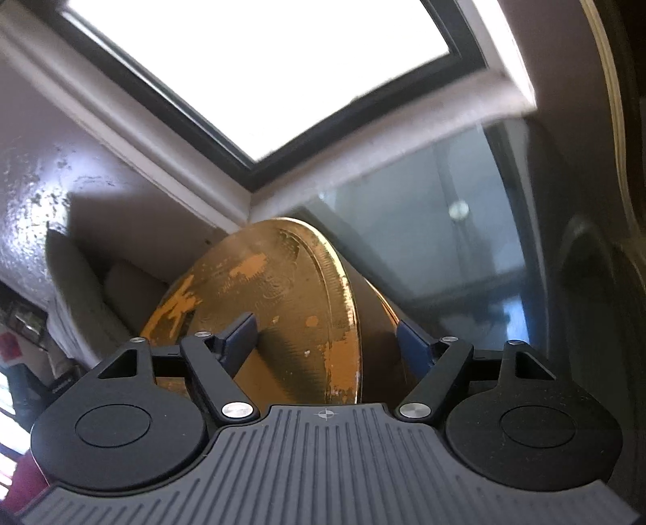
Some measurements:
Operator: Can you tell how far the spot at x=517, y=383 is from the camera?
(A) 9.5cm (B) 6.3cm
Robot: B
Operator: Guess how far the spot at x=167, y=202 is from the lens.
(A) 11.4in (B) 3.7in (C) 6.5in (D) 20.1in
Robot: D
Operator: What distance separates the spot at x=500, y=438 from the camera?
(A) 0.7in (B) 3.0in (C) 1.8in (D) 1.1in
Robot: C
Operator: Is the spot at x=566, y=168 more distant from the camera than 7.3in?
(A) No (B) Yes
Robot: B
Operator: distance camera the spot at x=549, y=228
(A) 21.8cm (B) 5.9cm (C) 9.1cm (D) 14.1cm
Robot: A
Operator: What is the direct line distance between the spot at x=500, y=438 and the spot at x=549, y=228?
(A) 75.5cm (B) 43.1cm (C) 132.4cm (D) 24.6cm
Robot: D
